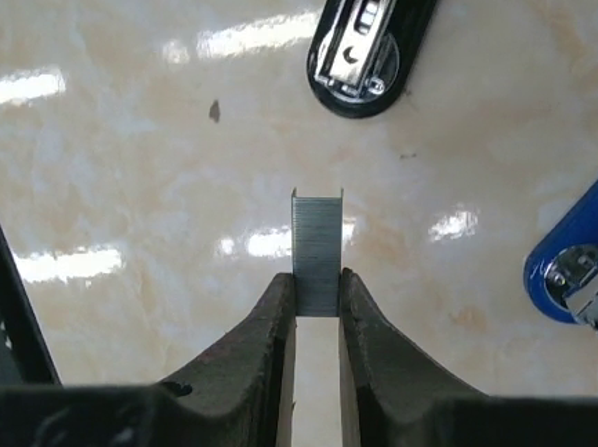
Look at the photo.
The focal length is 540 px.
Of the surface at (x=21, y=240) and the surface at (x=332, y=11), the one with the larger depth is the surface at (x=21, y=240).
Of the surface at (x=140, y=77) and the surface at (x=44, y=362), the one with the larger depth is the surface at (x=44, y=362).
Of the surface at (x=192, y=43) and the surface at (x=11, y=146), the one with the larger depth is the surface at (x=11, y=146).
